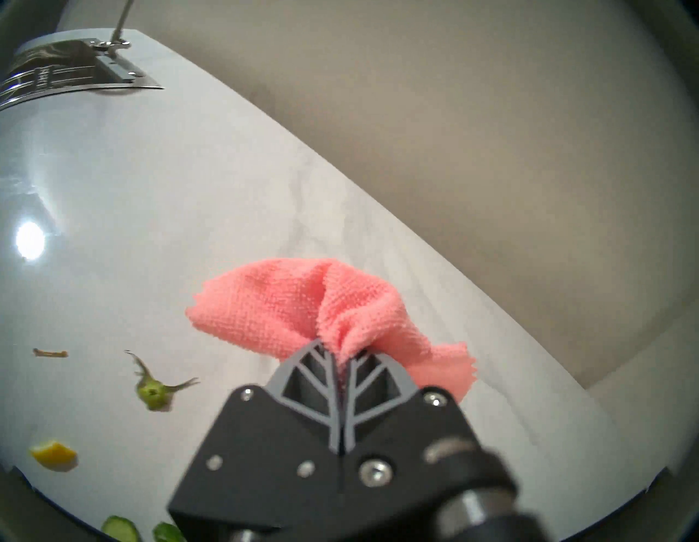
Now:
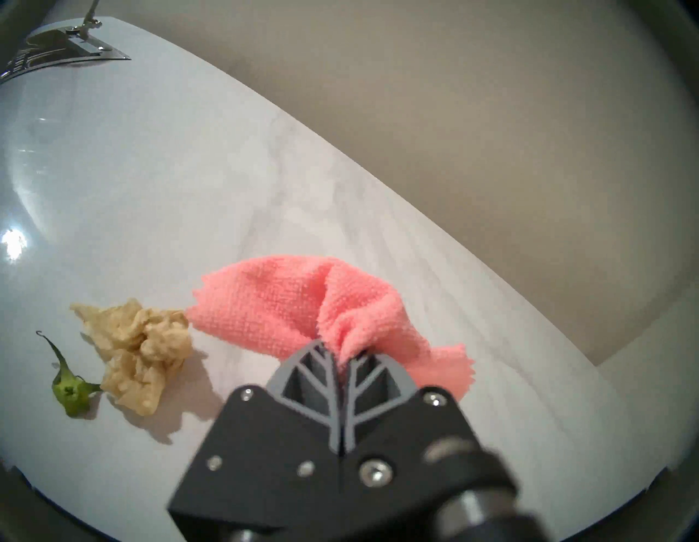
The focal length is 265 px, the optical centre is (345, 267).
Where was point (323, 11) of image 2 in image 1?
[340, 46]
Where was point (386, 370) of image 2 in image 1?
on the gripper
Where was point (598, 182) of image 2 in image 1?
[595, 214]
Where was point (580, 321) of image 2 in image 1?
[575, 345]
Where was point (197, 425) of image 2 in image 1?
hidden
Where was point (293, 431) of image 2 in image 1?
on the gripper
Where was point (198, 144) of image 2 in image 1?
[229, 183]
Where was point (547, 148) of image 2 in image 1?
[546, 181]
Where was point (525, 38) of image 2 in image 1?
[530, 76]
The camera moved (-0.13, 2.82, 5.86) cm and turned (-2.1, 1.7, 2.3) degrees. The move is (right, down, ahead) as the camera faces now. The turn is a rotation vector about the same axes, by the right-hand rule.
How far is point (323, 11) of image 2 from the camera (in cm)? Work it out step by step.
Same point in image 1: (340, 46)
Lens distortion: too large to triangulate
Depth ≈ 60.8 cm
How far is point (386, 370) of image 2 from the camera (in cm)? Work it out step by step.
Same point in image 1: it moves with the camera, so can't triangulate
Depth ≈ 9.1 cm
